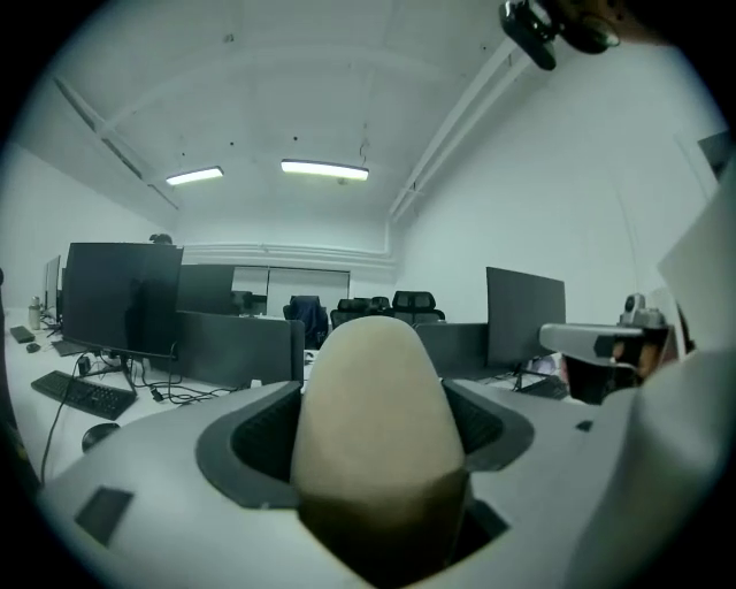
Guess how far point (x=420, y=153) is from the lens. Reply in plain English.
The camera is 6.9 feet from point (x=420, y=153).
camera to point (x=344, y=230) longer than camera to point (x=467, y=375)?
Yes
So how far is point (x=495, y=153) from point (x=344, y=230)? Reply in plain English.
Close to 9.2 feet.
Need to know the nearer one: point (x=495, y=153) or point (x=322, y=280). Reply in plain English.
Closer: point (x=495, y=153)
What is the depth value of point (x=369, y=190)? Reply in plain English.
About 9.9 feet from the camera.
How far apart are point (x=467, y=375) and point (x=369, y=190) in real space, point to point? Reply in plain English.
roughly 11.0 feet
